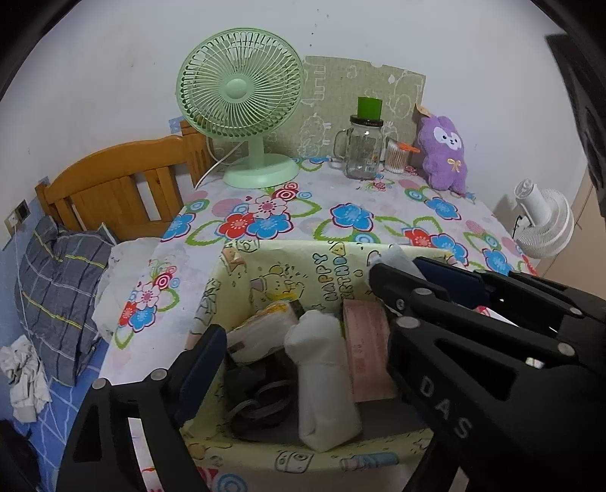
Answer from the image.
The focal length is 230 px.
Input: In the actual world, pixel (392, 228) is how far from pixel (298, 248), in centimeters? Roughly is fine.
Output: Just about 24 centimeters.
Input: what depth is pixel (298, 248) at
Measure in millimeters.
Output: Maybe 178 millimeters.
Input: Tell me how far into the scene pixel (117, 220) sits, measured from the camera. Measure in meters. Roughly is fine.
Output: Approximately 0.64 meters.
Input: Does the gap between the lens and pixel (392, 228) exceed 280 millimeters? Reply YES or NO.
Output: YES
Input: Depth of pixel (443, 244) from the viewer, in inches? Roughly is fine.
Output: The camera is 13 inches from pixel (443, 244).
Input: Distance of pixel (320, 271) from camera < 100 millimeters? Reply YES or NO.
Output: NO
